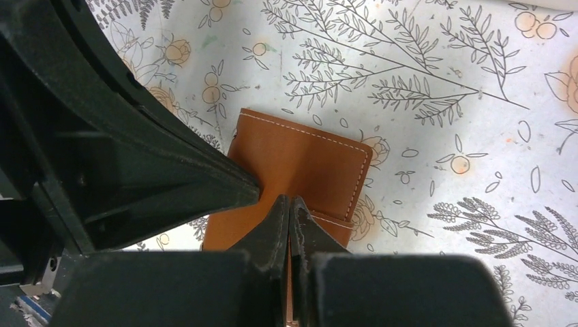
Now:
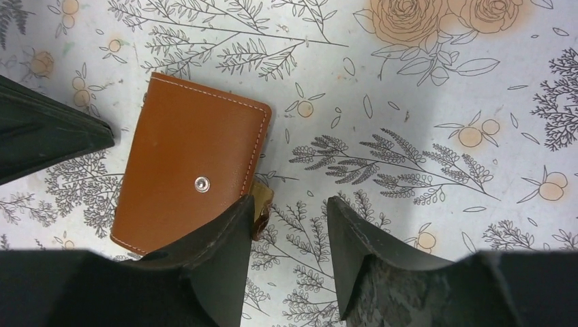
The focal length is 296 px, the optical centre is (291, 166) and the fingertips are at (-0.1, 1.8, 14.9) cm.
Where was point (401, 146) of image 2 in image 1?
[565, 232]
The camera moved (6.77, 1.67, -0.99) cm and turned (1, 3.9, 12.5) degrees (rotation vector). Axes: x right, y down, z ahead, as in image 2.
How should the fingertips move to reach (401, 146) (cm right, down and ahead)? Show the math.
In image 1: (565, 232)
Lens distortion: small
Without the rotation = (565, 232) rotated by (-1, -3.9, -12.5) degrees = (538, 178)
Disparity in x = 538 - 401 = 137 px
Pixels from centre = 538 - 291 = 247 px
Depth = (focal length * move right - pixels from centre * move ahead) / disparity = (296 * 6.77 - 247 * (-0.99)) / 137 = (2003.92 - (-244.53)) / 137 = 2248.45 / 137 = 16.4 cm
Right of the camera = (x - centre x) * depth / focal length = (401 - 291) * 16.4 / 296 = 6.1 cm
Down from the camera = (y - centre y) * depth / focal length = (146 - 166) * 16.4 / 296 = -1.1 cm
Offset = (right, down, depth) - fingertips = (6.1, -1.1, 16.4) - (-0.1, 1.8, 14.9) = (6.2, -2.9, 1.5) cm
Would the fingertips close on that exact spot? no
